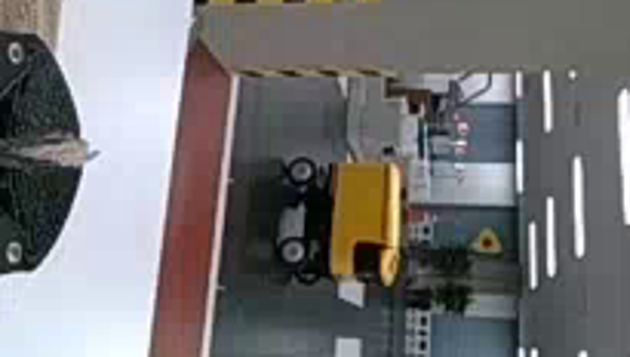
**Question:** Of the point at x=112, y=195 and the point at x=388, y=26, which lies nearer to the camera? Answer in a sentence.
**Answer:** Comparing how far the point at x=112, y=195 and the point at x=388, y=26 are from the camera, the nearer is the point at x=112, y=195.

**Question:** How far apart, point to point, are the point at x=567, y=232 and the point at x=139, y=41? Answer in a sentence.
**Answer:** The direct distance between the point at x=567, y=232 and the point at x=139, y=41 works out to 31.1 ft.

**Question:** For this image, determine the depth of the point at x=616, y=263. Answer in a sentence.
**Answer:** The depth of the point at x=616, y=263 is 22.0 ft.

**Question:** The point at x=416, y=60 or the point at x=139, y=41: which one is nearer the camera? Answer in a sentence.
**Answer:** Between the point at x=139, y=41 and the point at x=416, y=60, the nearer to the camera turns out to be the point at x=139, y=41.

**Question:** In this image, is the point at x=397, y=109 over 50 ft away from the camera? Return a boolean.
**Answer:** False

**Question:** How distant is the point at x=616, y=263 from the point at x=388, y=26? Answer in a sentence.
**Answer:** Measured in 3D, the distance from the point at x=388, y=26 to the point at x=616, y=263 is 17.0 ft.

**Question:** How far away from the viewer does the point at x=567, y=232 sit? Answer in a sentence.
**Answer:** The point at x=567, y=232 sits 30.4 ft from the camera.

